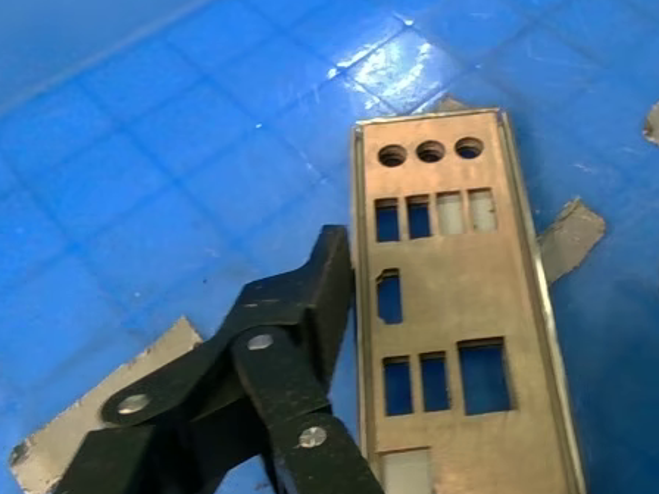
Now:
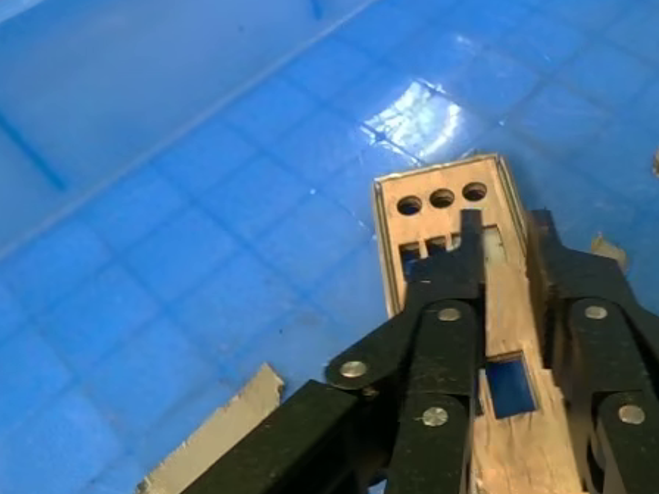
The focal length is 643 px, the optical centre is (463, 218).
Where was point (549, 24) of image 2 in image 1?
out of view
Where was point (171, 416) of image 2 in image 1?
[66, 370]
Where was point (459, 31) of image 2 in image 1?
out of view
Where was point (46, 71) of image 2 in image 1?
out of view
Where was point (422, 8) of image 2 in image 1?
out of view
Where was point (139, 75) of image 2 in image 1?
out of view
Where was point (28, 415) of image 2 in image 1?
out of view
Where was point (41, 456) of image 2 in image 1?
out of view
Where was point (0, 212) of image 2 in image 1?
out of view
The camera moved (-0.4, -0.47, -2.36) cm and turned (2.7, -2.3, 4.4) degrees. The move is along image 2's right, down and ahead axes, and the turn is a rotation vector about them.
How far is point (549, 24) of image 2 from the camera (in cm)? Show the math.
Same point in image 1: out of view, so can't triangulate
Estimated depth ≈ 25.8 cm
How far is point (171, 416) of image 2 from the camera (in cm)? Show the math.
Same point in image 1: (66, 370)
Lens distortion: small
Corrected for the turn = (66, 370) rotated by (-2.7, 2.3, -4.4) degrees = (110, 427)
Parallax in x = 110 − 171 = -61 px
Pixels from centre = 110 − 463 = -353 px
Depth = (focal length × move right − pixels from centre × move ahead) / parallax = (643 × (-0.4) − (-353) × (-2.36)) / (-61) = (-257.2 − 833.08) / (-61) = -1090.28 / (-61) = 17.9 cm
